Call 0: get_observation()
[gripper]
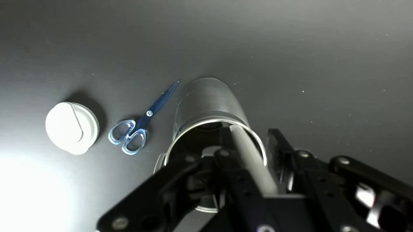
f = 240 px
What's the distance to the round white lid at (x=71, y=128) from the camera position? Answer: About 40.5 cm.
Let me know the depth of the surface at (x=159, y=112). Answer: About 41.8 cm.
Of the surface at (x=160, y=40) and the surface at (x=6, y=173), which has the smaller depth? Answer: The surface at (x=160, y=40).
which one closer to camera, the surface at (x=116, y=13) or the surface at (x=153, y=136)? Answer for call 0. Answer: The surface at (x=116, y=13).
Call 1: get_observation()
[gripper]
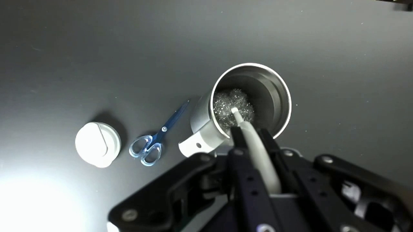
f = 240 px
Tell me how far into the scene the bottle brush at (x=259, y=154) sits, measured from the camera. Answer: About 13.6 cm.
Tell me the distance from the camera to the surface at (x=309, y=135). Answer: About 49.3 cm.
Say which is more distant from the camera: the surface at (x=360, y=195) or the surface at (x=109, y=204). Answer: The surface at (x=109, y=204).
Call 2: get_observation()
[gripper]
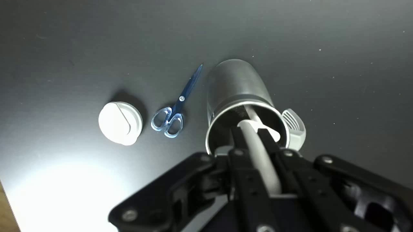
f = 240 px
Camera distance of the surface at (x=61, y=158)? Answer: About 52.5 cm.
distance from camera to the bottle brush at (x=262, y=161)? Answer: About 13.0 cm.
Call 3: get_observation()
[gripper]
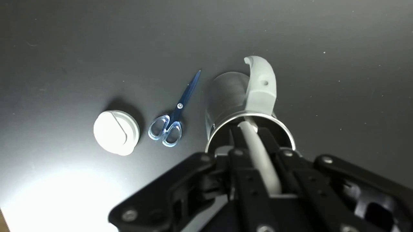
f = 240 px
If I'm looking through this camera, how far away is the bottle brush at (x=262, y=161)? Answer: About 13.0 cm.
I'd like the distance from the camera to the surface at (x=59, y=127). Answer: About 47.2 cm.
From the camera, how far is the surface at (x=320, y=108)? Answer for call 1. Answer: About 48.1 cm.
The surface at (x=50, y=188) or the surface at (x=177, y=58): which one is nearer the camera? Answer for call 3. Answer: The surface at (x=177, y=58).
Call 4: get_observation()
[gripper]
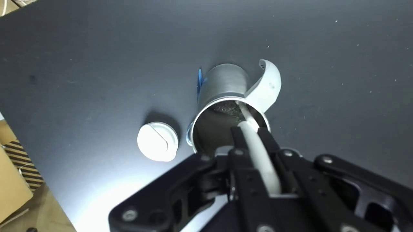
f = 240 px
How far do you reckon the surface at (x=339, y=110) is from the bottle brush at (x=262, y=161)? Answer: About 41.3 cm.
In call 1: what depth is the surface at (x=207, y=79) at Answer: About 46.3 cm.
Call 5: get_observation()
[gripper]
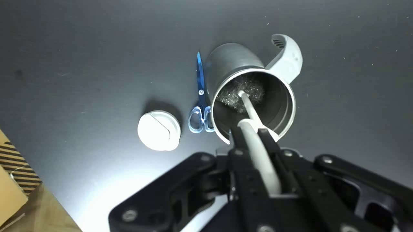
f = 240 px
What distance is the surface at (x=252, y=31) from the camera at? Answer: About 42.5 cm.
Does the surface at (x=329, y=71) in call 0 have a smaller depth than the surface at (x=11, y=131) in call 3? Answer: Yes.
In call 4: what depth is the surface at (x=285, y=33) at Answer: About 42.7 cm.
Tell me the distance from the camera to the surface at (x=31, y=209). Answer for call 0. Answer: About 46.8 cm.
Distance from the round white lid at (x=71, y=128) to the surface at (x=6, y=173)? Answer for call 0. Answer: About 17.4 cm.
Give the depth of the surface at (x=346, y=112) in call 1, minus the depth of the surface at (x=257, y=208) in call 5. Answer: 40.5 cm.
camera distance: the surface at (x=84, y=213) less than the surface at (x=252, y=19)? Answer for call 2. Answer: No.
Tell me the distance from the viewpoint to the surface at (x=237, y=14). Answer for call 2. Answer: About 41.7 cm.
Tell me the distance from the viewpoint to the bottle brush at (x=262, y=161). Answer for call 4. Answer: About 12.9 cm.
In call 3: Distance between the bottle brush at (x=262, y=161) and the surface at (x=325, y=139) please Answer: About 38.9 cm.
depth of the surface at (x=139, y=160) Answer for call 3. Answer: About 49.0 cm.
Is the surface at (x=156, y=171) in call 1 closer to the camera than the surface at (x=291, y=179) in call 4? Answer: No.
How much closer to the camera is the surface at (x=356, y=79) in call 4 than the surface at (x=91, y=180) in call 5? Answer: 10.1 cm.
